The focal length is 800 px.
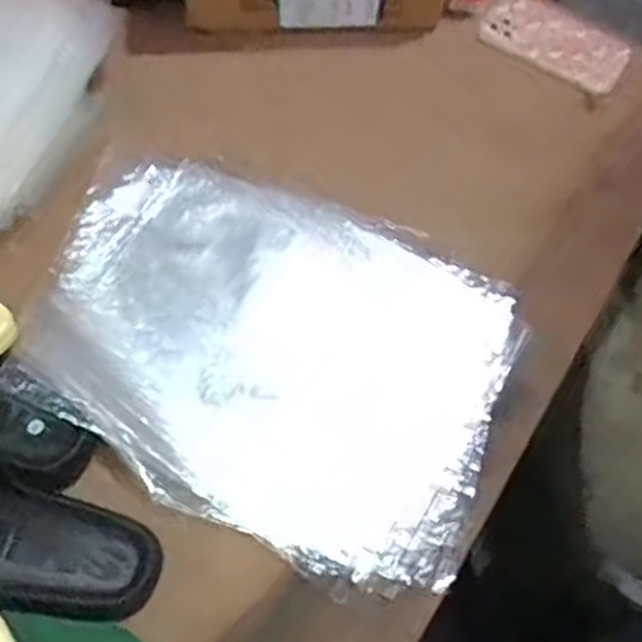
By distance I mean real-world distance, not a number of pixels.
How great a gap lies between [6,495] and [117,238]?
26.1 cm

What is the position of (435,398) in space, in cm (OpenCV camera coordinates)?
(10.4, 7.2, 72.7)

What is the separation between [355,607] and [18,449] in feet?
1.035

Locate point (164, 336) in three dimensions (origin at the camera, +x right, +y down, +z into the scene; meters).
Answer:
(-0.144, 0.015, 0.737)

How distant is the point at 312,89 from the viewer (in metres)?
0.832

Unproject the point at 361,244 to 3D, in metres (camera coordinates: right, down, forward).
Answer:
(0.040, -0.073, 0.785)

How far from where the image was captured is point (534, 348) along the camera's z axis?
76.1 centimetres

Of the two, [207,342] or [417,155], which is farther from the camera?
[417,155]

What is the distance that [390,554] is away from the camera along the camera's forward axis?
2.223 ft

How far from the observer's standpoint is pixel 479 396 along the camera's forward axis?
28.60 inches

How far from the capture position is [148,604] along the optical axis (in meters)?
0.641

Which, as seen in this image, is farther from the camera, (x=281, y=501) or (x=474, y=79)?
(x=474, y=79)

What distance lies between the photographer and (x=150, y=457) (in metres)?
0.678

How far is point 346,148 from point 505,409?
12.72 inches

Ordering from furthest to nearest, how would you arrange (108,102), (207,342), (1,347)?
(108,102) → (207,342) → (1,347)

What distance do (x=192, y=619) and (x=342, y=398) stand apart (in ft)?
0.761

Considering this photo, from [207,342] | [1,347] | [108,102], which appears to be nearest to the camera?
[1,347]

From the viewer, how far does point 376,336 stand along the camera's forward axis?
0.759 meters

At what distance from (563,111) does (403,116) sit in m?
0.172

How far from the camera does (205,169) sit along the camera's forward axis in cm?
80.4

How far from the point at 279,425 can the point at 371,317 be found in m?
0.139

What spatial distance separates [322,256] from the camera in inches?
30.85

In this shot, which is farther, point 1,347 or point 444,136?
point 444,136
